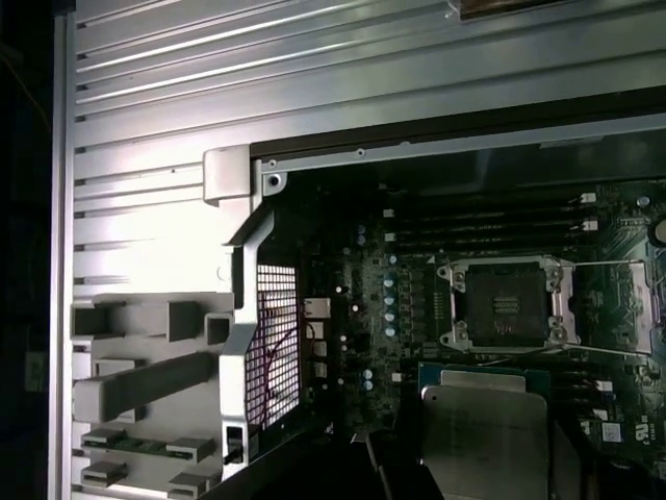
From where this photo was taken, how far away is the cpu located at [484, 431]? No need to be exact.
It's roughly 0.13 m from the lens.
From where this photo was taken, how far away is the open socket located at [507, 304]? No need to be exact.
It's roughly 0.31 m from the lens.
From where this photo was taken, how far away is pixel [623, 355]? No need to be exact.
It's roughly 0.29 m from the lens.
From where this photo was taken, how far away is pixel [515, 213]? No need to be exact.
It's roughly 0.32 m from the lens.
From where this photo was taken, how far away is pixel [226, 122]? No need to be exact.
It's roughly 0.42 m from the lens.
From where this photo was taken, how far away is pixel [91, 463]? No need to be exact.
It's roughly 0.44 m from the lens.
